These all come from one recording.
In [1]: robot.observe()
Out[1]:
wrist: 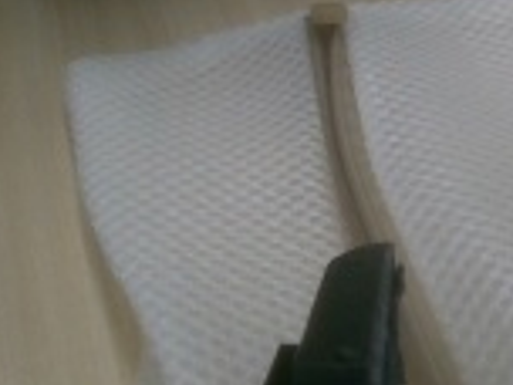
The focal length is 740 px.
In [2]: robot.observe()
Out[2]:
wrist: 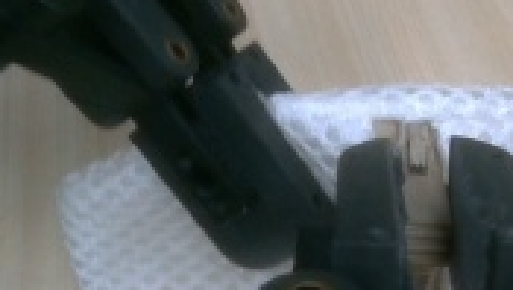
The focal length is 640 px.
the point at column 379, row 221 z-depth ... 7.5 cm
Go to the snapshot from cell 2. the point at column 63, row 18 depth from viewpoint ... 10.6 cm
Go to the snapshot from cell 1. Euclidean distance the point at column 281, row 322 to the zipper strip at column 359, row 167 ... 4.8 cm
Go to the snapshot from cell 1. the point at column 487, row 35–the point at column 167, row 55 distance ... 9.9 cm
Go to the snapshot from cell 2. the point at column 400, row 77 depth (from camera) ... 20.6 cm
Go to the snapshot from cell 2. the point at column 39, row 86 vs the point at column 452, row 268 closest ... the point at column 452, row 268
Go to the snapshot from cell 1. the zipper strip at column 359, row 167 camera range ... 19.7 cm
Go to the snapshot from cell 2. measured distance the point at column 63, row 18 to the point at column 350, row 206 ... 5.6 cm
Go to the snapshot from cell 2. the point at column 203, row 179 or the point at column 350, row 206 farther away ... the point at column 203, row 179
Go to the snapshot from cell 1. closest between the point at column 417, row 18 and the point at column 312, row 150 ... the point at column 312, row 150
